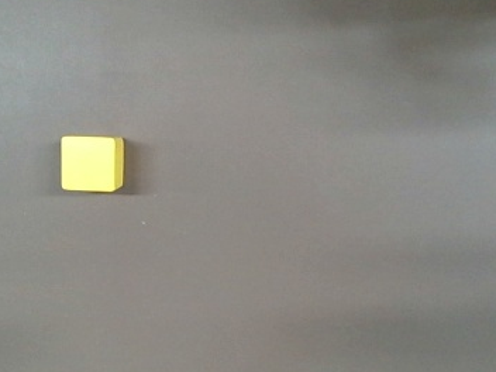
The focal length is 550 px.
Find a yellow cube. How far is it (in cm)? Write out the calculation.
Location: (92, 157)
Endpoints: (92, 137), (92, 190)
Apparent span = 190 - 137 = 53 px
Real span ~ 4.9 cm
Depth = focal length * real span / apparent span = 550 * 4.9 / 53 = 50.8 cm
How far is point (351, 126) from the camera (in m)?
0.532
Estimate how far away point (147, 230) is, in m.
0.558
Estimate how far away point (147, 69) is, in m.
0.530
